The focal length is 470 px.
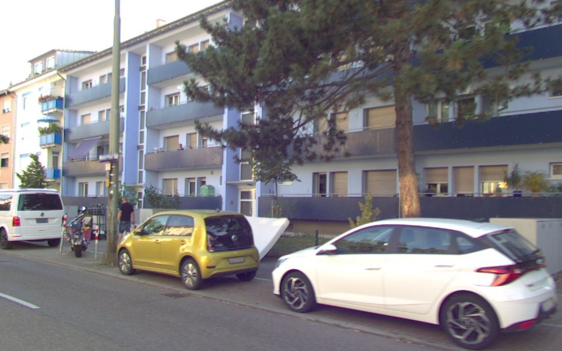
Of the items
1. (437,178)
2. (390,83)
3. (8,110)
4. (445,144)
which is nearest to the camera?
(390,83)

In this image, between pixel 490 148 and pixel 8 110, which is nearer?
pixel 490 148

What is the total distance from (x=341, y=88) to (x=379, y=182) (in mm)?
9995

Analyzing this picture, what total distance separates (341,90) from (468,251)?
906cm

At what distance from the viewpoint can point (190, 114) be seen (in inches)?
1085

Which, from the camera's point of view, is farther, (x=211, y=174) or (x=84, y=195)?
(x=84, y=195)

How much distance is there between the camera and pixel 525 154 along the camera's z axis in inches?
683

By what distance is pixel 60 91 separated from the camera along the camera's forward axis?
3833cm

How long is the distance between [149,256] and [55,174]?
3228 cm

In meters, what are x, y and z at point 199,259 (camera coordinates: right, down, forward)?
(-1.53, 1.52, 8.64)

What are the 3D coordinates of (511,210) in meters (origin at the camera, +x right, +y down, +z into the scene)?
(7.78, 1.15, 16.45)

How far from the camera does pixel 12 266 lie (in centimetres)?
1169

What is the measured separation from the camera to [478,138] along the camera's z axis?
56.6ft

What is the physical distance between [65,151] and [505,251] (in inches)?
1518

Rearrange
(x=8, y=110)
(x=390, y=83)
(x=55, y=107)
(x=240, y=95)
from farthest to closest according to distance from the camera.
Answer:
(x=8, y=110), (x=55, y=107), (x=240, y=95), (x=390, y=83)

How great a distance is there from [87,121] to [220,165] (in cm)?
1827

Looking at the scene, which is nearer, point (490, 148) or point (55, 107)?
point (490, 148)

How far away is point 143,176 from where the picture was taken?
99.4ft

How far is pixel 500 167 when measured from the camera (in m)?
18.1

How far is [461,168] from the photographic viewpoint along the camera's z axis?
18.7 meters

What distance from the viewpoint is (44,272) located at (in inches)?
429

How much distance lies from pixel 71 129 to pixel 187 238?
34176 millimetres

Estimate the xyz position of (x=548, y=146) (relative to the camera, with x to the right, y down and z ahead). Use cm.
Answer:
(888, -93, 1634)
